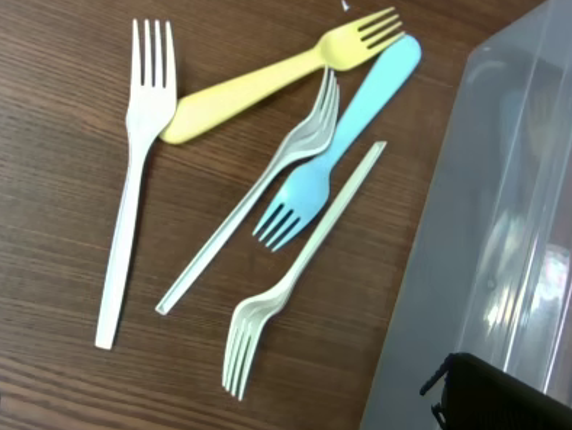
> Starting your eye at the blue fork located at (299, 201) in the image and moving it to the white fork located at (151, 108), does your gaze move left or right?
left
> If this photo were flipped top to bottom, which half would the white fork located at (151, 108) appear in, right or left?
left
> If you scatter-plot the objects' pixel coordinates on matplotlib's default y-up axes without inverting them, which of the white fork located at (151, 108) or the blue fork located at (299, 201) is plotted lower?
the white fork
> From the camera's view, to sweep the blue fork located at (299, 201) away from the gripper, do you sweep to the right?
yes
